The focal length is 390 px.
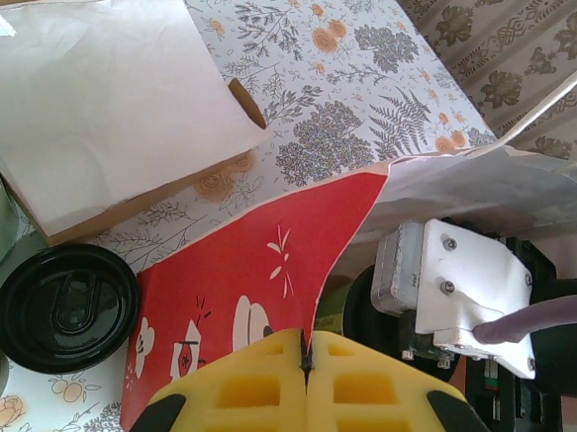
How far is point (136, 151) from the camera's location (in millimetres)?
311

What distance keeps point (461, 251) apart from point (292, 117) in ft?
1.084

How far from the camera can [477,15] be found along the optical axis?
633mm

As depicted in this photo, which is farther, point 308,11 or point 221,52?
point 308,11

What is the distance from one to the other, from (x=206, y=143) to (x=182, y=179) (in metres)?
0.039

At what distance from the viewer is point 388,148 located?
1.700 feet

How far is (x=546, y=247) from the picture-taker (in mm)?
207

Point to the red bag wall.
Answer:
[266,259]

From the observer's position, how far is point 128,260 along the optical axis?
1.095 feet

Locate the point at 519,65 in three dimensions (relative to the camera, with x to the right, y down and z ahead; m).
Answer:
(0.385, -0.251, 0.624)

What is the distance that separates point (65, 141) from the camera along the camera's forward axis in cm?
29.7

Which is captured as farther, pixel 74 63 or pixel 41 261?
pixel 74 63

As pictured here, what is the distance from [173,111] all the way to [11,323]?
20.3 centimetres

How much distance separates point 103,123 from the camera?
0.311 metres

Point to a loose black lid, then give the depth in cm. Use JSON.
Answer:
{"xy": [65, 305], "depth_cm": 28.9}

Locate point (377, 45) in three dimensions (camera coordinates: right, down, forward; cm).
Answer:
(13.7, -26.2, 58.2)

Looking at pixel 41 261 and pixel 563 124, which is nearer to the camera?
pixel 41 261

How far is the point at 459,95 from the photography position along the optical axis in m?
0.635

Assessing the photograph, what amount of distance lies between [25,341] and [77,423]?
0.072 metres
